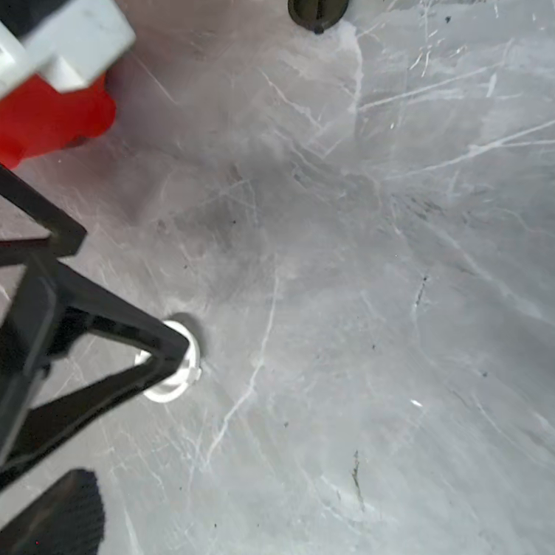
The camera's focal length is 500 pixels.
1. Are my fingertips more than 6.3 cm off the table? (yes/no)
Yes.
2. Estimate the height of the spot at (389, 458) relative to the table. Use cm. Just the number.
0.0
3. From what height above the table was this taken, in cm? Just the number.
21.8
